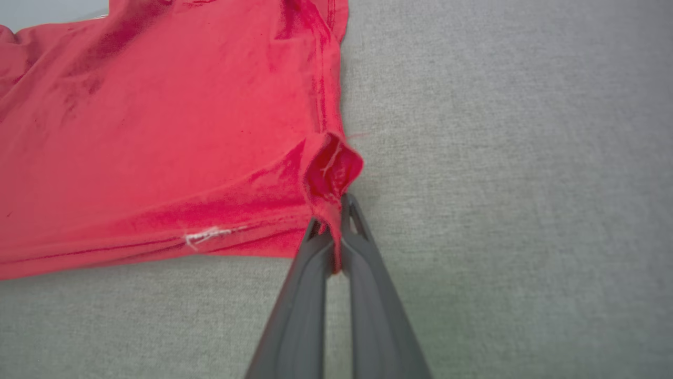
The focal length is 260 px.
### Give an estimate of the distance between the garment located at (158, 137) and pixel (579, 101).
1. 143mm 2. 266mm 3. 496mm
2

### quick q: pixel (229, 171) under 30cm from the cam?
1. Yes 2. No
1

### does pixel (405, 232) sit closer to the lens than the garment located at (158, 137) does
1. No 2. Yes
2

